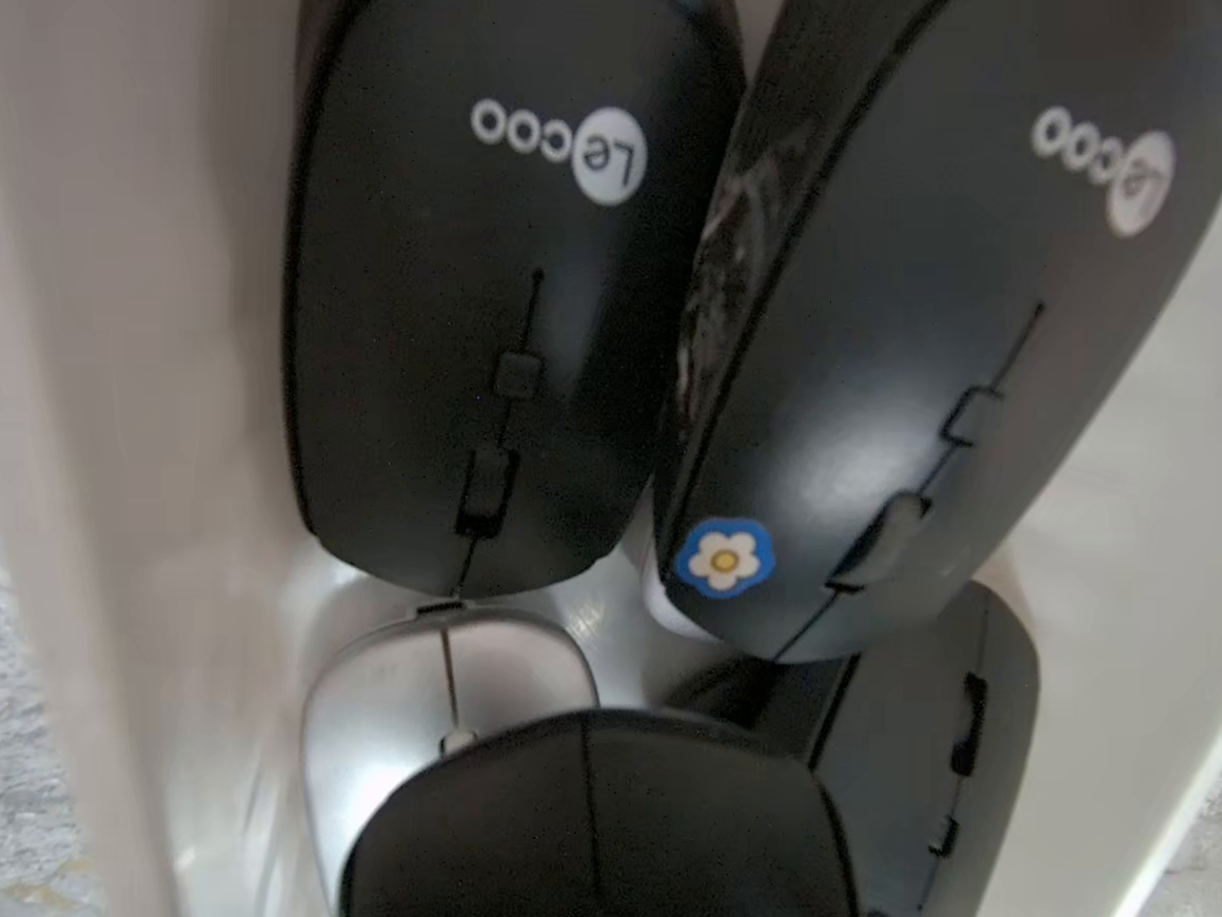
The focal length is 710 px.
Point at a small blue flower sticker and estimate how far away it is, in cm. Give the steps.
Position in the image: (728, 552)
Edges: (677, 558), (774, 558)
Size in the image = 774 − 677 = 97 px
True size ≈ 1.3 cm
Depth = focal length × true size / size in the image = 710 × 1.3 / 97 = 9.5 cm
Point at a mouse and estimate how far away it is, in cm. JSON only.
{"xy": [987, 135], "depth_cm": 6.8}
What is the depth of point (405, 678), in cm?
12.2
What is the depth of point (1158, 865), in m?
0.121
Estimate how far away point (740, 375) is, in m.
0.078
